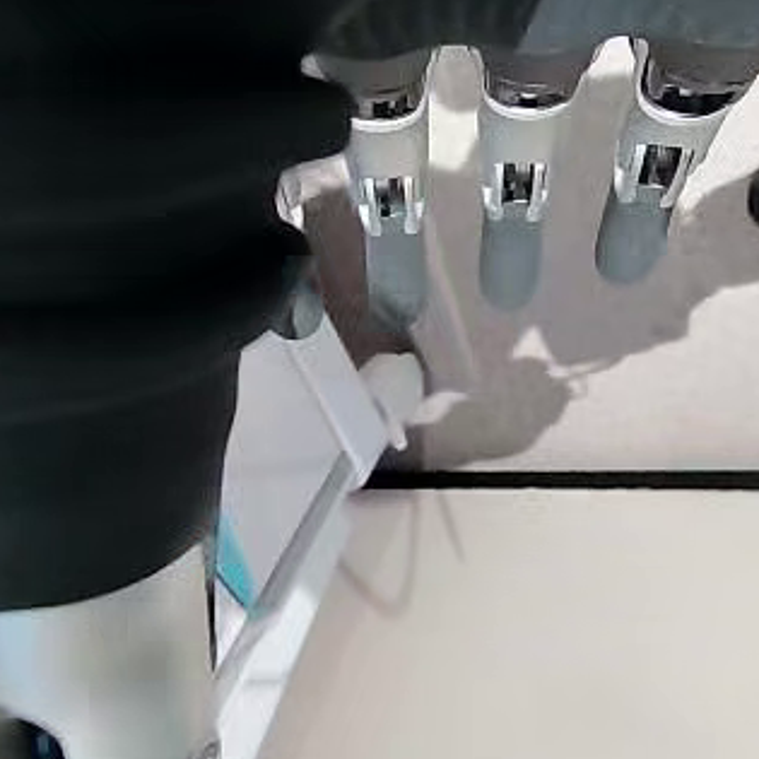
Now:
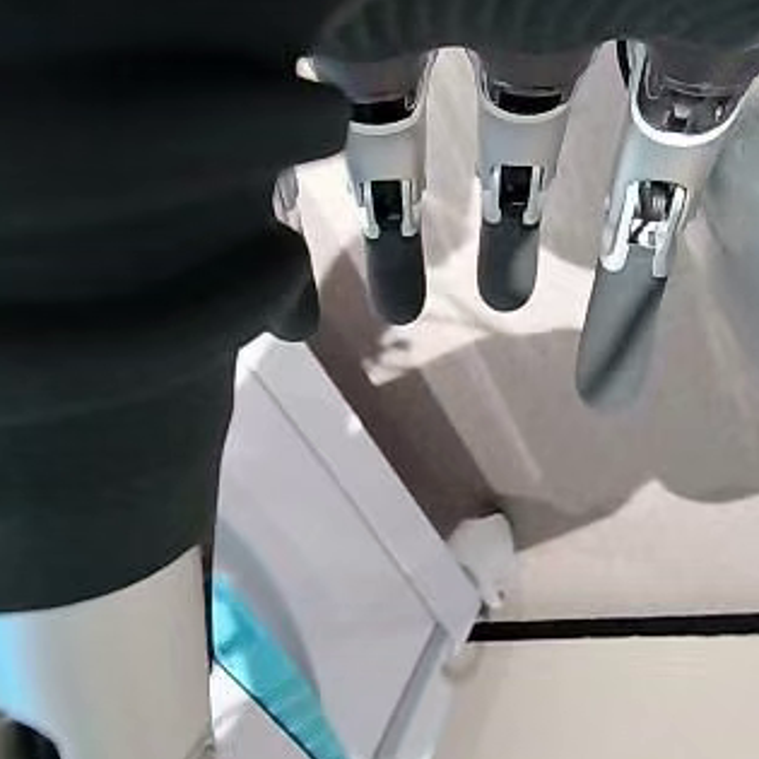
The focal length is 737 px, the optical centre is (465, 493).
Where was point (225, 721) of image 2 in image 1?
hidden
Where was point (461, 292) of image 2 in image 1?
hidden
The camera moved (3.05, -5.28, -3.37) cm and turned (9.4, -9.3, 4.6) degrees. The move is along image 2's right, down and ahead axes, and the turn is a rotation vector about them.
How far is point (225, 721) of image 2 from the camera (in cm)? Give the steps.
Match in image 1: hidden, so can't triangulate
Depth by eye ≈ 56.3 cm
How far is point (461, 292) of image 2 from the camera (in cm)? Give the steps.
Match in image 1: hidden, so can't triangulate
Depth by eye ≈ 84.1 cm
